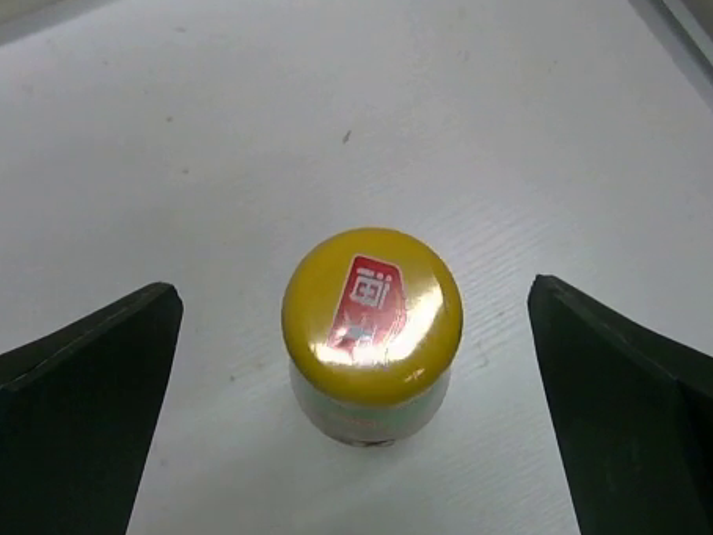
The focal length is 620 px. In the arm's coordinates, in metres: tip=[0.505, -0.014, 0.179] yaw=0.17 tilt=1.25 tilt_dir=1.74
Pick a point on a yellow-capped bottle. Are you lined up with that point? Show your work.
Yellow-capped bottle: at (372, 302)
Where the gripper would land, going straight down: (352, 294)
Offset right in the image ≈ 0.005 m
Offset up in the image ≈ -0.011 m
Image right, in the arm's axes = (cos(yaw), sin(yaw)) = (cos(0.17), sin(0.17)) = (0.986, 0.169)
Image up, in the arm's axes = (-sin(yaw), cos(yaw)) = (-0.169, 0.986)
Move = offset right · image right + offset up · image up = 0.005 · (0.986, 0.169) + (-0.011) · (-0.169, 0.986) = (0.007, -0.010) m
Goal = tip + move = (0.505, -0.014) + (0.007, -0.010) = (0.512, -0.024) m
Distance to move = √(0.007² + (-0.010)²) = 0.012 m
Lined up (within 0.02 m)? 0.012 < 0.02, so yes
